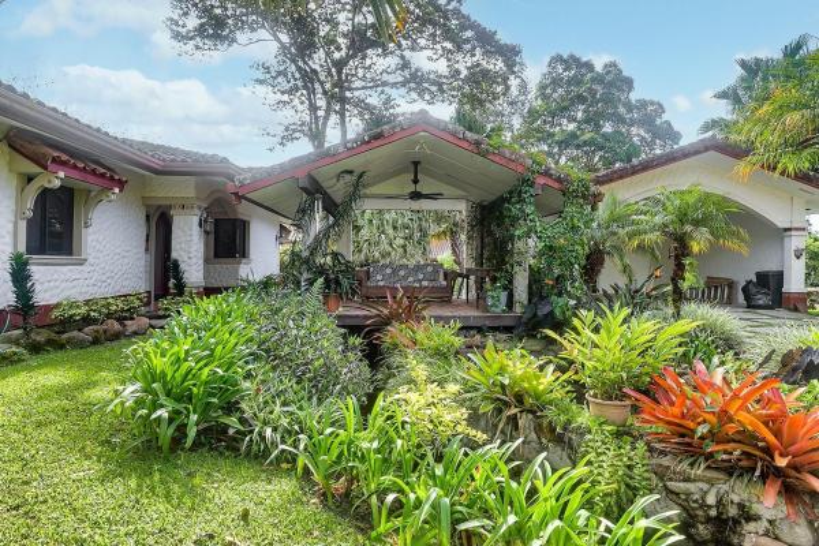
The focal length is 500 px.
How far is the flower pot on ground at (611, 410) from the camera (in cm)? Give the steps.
Edges: (588, 408), (630, 414)
Real size ≈ 36.9 cm
Size in the image = sqrt((630 - 588)^2 + (414 - 408)^2) = 42 px
Distance = focal length * real size / size in the image = 500 * 36.9 / 42 = 439.3 cm
